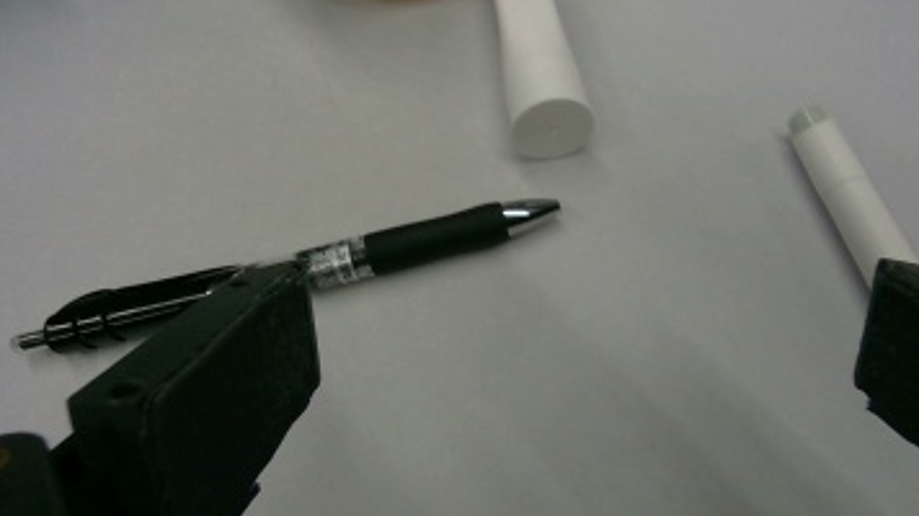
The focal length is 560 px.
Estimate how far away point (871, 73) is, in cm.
18.3
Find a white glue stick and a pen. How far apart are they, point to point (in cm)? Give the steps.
White glue stick: pixel (551, 117), depth ≈ 15.9 cm
Pen: pixel (101, 313), depth ≈ 14.7 cm
Gap across the image ≈ 13.0 cm
Depth gap = 15.9 - 14.7 = 1.2 cm
Straight-line distance = sqrt(gap across the image^2 + depth gap^2) = sqrt(13.0^2 + 1.2^2) = 13.1 cm
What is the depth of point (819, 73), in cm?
18.4
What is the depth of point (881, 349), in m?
0.082
